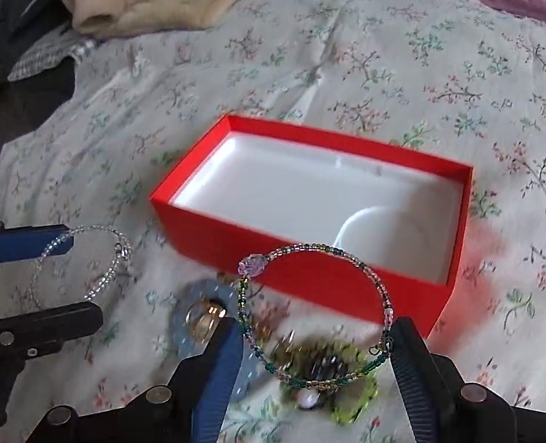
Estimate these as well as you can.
Depth reading at the spot at (474, 90)? Use a full sentence.
Answer:
The depth at the spot at (474, 90) is 0.30 metres.
Depth reading at the spot at (118, 21)? Use a full sentence.
Answer:
The depth at the spot at (118, 21) is 0.60 metres.
Depth reading at the spot at (463, 64)? Use a full sentence.
Answer:
The depth at the spot at (463, 64) is 0.32 metres.
